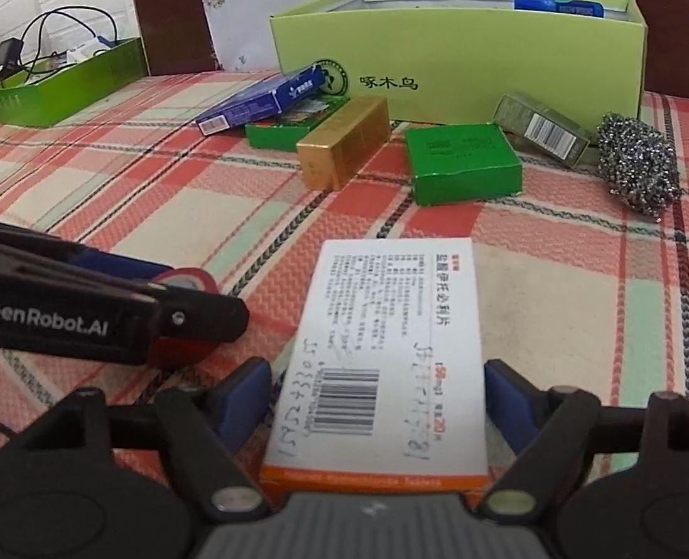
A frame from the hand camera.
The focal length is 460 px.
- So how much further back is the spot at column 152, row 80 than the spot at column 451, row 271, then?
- ~453 millimeters
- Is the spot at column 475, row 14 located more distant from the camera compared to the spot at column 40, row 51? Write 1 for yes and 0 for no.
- 0
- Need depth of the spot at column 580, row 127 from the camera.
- ~260 millimeters
